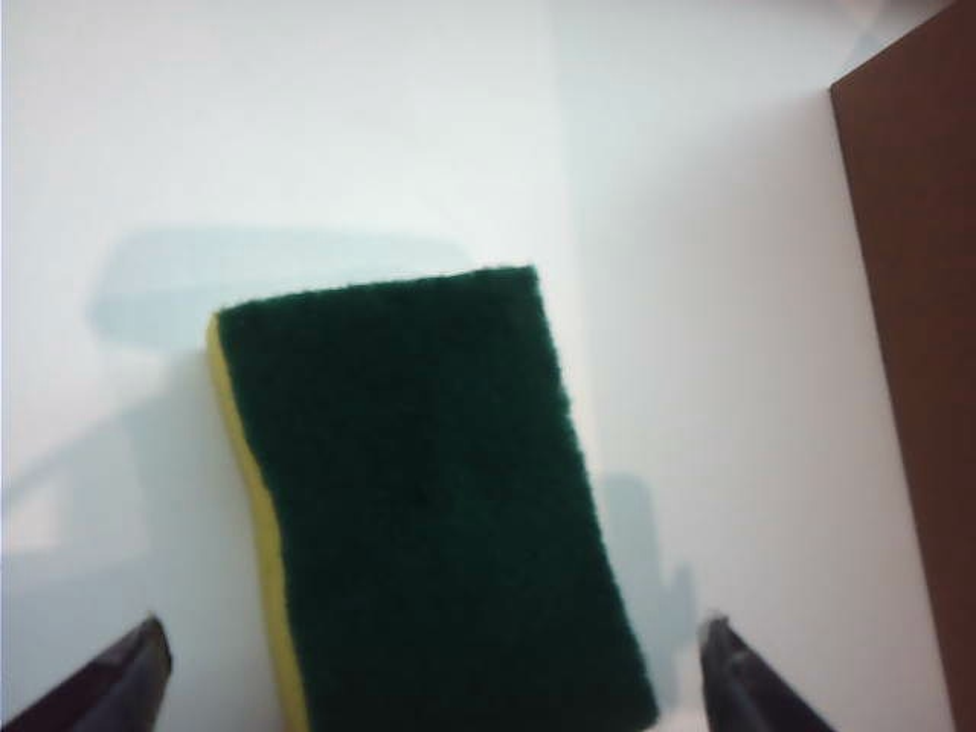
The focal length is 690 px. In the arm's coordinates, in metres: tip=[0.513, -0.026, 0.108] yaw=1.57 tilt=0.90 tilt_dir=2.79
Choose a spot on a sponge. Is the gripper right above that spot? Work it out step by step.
Sponge: at (443, 595)
Going straight down, the gripper lands at: (370, 632)
Error right in the picture ≈ 0.013 m
Error up in the picture ≈ 0.007 m
Picture right, in the arm's axes = (cos(yaw), sin(yaw)) = (cos(1.57), sin(1.57)) = (0.001, 1.000)
Picture up, in the arm's axes = (-sin(yaw), cos(yaw)) = (-1.000, 0.001)
Move = error right × picture right + error up × picture up = 0.013 × (0.001, 1.000) + 0.007 × (-1.000, 0.001) = (-0.007, 0.013) m
Target = tip + move = (0.513, -0.026) + (-0.007, 0.013) = (0.506, -0.013) m
Distance to move = √((-0.007)² + 0.013²) = 0.015 m
Lined up (within 0.02 m)? 0.015 < 0.02, so yes
